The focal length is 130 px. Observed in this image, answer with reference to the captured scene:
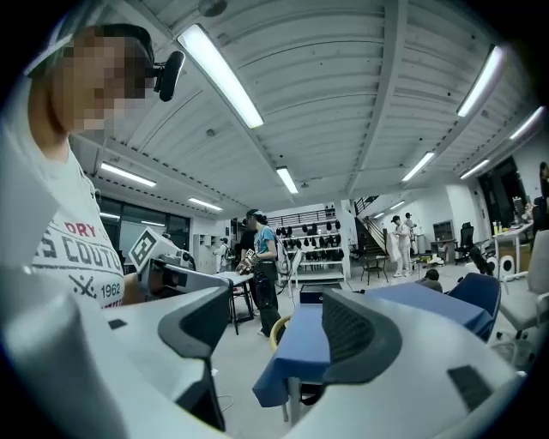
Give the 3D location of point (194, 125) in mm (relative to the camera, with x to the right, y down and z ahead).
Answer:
(-1177, -1435, 1439)

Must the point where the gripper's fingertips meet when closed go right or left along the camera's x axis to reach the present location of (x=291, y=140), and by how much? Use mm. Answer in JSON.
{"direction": "right", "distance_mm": 289}

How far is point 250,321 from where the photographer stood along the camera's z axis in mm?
1697

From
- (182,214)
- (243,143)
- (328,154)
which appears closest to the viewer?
(243,143)

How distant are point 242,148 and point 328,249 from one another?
3.356 m

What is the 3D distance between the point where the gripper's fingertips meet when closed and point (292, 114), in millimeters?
2119

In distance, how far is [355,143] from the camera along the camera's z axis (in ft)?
6.521

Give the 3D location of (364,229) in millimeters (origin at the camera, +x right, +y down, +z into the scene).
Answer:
(4173, 267, 5277)

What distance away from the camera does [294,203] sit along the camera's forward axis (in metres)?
4.671

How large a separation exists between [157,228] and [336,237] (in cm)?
600.2

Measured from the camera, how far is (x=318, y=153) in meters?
2.342

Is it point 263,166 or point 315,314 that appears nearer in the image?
point 315,314

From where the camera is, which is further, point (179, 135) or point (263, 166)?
point (263, 166)

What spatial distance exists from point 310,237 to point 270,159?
2.487m

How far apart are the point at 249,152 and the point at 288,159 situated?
2.664ft

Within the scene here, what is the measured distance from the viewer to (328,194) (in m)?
4.241

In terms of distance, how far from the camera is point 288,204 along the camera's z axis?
4.742 meters

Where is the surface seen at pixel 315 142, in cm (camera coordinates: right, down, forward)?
(72.4, -145.1, 204.0)

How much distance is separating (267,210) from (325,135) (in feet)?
11.403

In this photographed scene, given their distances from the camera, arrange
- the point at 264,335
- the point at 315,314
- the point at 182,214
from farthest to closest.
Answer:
the point at 182,214 → the point at 264,335 → the point at 315,314

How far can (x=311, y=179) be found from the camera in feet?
9.449

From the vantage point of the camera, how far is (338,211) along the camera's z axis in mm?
4074

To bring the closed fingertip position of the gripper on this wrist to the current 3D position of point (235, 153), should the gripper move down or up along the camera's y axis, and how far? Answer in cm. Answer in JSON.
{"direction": "up", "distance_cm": 136.5}

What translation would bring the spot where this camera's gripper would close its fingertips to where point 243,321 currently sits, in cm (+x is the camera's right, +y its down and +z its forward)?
(-48.3, 146.3, 159.3)

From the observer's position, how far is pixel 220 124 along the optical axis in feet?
5.025

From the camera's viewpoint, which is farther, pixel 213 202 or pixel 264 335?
pixel 213 202

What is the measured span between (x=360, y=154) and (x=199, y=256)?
559.5 centimetres
